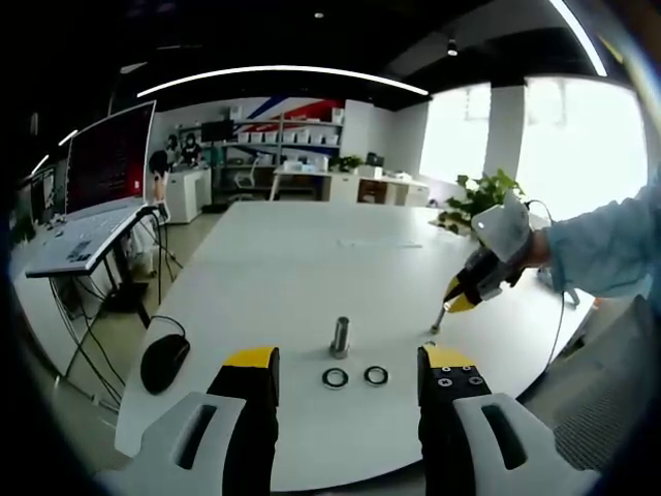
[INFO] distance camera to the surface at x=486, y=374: 0.26 m
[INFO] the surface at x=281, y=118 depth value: 4.55 m
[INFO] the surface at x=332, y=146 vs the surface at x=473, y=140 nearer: The surface at x=473, y=140
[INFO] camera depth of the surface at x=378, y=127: 5.14 m
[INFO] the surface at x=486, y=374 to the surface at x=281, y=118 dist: 5.84 m
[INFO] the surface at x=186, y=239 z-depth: 2.33 m
